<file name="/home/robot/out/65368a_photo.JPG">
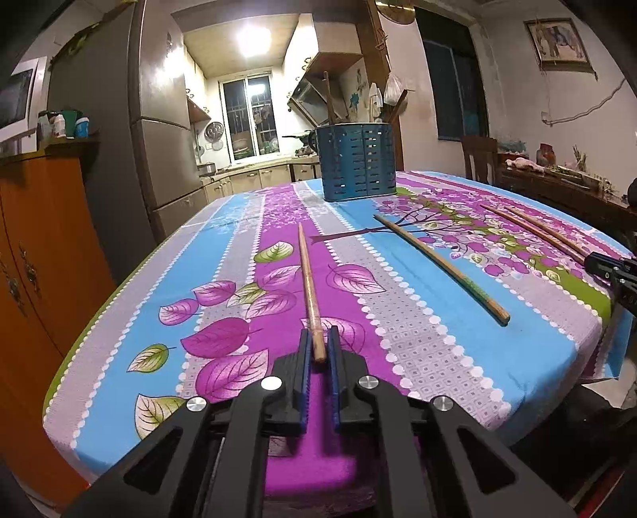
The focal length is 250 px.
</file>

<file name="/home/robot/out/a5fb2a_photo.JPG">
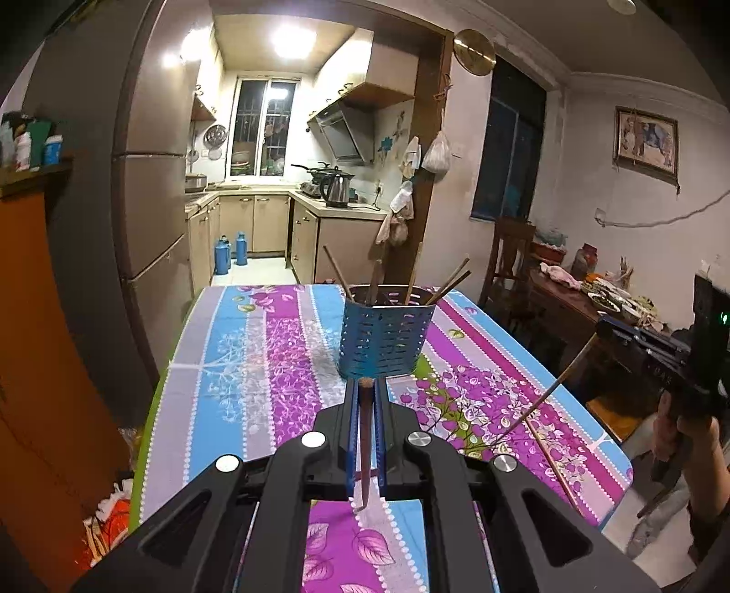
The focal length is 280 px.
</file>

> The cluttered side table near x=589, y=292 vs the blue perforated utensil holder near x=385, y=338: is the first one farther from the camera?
Yep
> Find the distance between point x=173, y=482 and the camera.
9 in
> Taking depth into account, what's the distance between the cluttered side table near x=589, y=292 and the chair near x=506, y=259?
38 in
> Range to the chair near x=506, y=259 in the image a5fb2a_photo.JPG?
78 in
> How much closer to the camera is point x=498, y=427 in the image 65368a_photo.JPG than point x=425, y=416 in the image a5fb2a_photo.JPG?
14 in
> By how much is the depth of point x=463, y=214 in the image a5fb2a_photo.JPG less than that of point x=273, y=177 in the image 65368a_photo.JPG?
51 in
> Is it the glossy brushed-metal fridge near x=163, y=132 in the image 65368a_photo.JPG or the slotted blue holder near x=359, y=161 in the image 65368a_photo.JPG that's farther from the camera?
The glossy brushed-metal fridge
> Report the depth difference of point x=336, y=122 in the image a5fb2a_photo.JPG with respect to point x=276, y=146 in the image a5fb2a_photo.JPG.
-35 in
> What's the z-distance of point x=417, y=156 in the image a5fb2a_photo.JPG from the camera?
58 in
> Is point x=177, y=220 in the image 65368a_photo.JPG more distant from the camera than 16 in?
Yep
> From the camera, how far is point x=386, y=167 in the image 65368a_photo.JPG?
17 in
